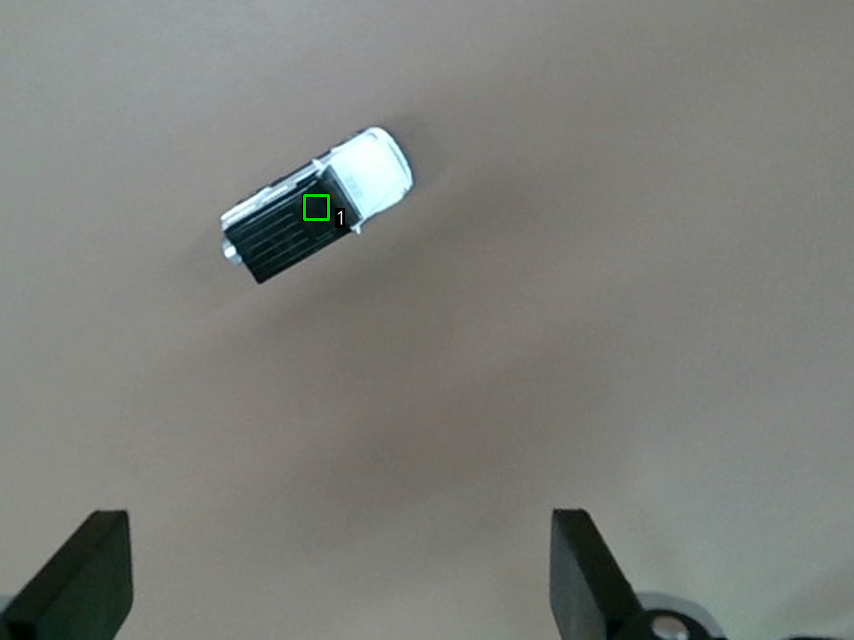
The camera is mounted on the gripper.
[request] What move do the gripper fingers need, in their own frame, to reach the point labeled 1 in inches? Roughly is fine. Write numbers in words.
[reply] One inch left, three inches up and twelve inches forward
